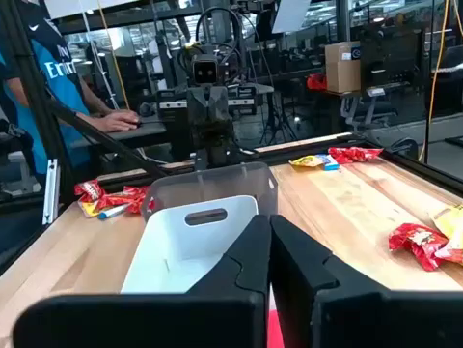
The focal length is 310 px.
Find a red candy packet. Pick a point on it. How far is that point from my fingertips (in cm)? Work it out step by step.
Where the fingertips would meet: at (272, 227), depth ≈ 10.9 cm
Red candy packet: at (348, 155), depth ≈ 72.4 cm
Forward = object depth − fingertip depth = 72.4 − 10.9 = 61.5 cm
Right of the fingertips ≈ 23.6 cm
Down from the fingertips ≈ -6.2 cm
Total distance = √(forward² + right² + down²) = √(61.5² + 23.6² + (-6.2)²) = 66.2 cm
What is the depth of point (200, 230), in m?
0.42
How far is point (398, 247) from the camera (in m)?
0.38
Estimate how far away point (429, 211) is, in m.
0.47
